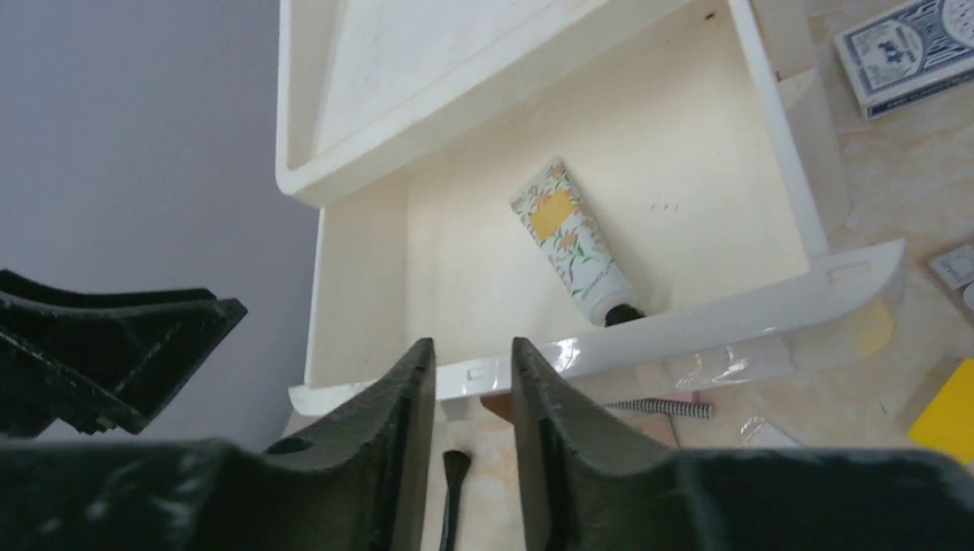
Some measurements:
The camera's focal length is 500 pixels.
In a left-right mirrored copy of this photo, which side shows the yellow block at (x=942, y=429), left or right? left
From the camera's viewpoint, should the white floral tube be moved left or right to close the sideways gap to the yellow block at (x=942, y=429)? right
